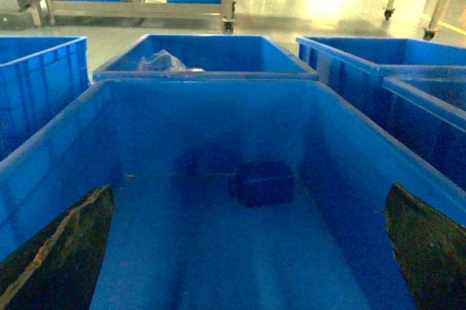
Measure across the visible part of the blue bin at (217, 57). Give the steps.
Actual span: about 34.3 cm
Edges: (114, 57), (296, 57)
Span in the image = 296 - 114 = 182 px
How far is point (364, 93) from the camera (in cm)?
55.7
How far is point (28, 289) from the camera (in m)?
0.06
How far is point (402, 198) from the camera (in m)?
0.09
